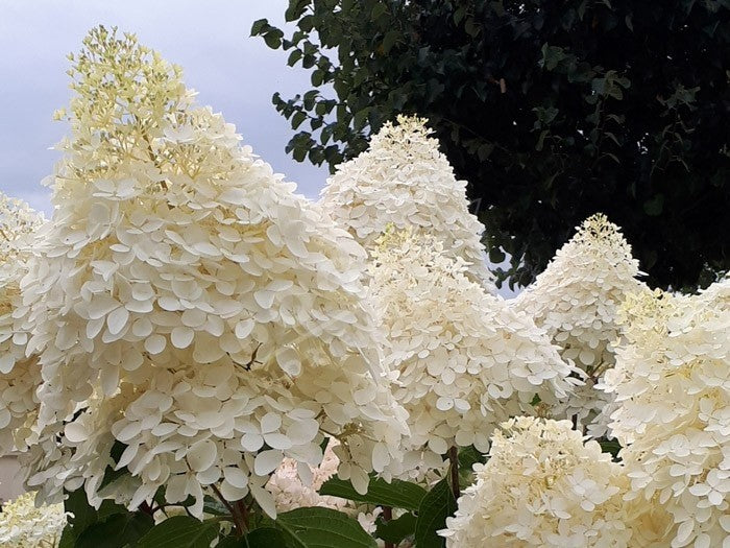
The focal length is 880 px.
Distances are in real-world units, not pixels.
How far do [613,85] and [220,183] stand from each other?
2619 mm

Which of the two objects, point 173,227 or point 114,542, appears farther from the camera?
point 114,542

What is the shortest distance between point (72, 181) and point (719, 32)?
288cm

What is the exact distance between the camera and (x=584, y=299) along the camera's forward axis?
132cm

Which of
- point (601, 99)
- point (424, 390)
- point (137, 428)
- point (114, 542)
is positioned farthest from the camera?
point (601, 99)

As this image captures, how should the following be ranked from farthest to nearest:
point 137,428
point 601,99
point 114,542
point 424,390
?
point 601,99 → point 424,390 → point 114,542 → point 137,428

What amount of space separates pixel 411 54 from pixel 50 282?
287 centimetres

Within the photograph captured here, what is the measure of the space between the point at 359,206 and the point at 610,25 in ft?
6.93

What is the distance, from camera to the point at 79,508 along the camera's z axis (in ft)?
2.49

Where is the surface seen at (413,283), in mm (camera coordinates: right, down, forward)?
(50, 10, 910)

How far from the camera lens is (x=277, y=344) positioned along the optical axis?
0.61m

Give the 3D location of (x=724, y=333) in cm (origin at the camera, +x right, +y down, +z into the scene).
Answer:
(27, 5, 67)

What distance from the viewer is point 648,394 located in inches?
26.6

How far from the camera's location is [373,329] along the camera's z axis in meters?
0.66

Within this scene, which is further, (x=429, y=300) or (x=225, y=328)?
(x=429, y=300)

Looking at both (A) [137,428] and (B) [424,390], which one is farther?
(B) [424,390]

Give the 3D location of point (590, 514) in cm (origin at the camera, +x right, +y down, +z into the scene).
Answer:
(17, 18, 66)

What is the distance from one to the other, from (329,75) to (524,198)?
99 cm

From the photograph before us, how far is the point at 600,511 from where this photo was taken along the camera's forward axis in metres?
0.67

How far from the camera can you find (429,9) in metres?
3.43

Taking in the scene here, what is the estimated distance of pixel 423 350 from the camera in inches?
34.0

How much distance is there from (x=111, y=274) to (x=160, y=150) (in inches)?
4.0

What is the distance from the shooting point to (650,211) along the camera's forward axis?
3109 mm
